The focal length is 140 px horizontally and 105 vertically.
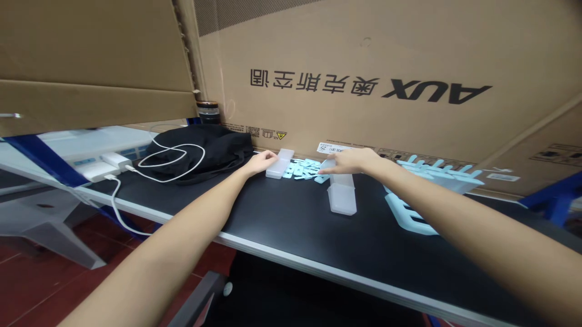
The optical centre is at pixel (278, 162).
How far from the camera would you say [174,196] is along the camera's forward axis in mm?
399

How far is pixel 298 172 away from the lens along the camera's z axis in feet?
1.492

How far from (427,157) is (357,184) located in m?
0.265

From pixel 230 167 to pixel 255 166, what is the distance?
112 mm

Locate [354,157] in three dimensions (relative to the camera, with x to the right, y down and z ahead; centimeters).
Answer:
(16.3, -1.5, 30.9)

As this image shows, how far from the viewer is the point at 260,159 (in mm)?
416

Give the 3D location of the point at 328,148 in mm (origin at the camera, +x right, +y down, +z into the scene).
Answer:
(172, -68, 495)

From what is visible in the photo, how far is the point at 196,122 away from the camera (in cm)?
56.4

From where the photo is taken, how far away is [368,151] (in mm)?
316

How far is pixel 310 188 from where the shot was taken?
1.350 feet

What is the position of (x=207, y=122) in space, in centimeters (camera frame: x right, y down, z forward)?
(-24.8, -19.0, 51.2)

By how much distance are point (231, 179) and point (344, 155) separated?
0.265 m

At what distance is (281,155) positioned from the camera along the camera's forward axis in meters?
0.503

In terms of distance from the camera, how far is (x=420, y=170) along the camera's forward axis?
0.378 metres

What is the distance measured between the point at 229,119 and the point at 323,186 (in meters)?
0.452

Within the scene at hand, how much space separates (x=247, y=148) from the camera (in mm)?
515
